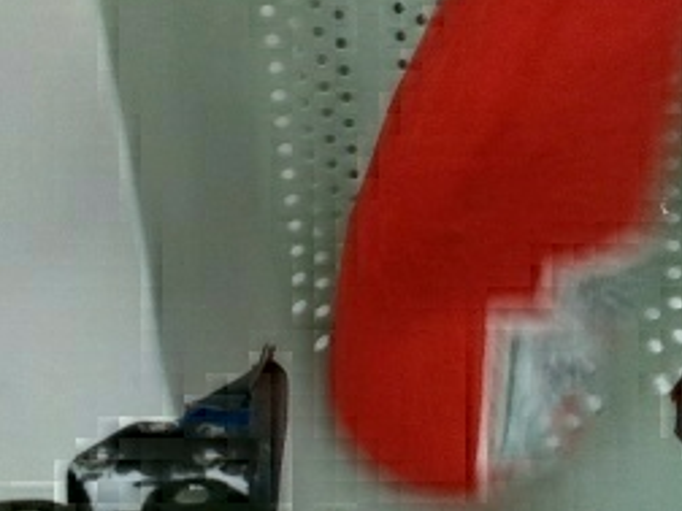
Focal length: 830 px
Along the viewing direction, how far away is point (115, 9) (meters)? 0.261 m
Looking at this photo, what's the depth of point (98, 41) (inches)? 10.2 in
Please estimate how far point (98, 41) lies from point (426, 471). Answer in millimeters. 166 mm
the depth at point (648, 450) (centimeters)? 26.8 cm
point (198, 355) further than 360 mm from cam Nope
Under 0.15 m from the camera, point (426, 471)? Nope
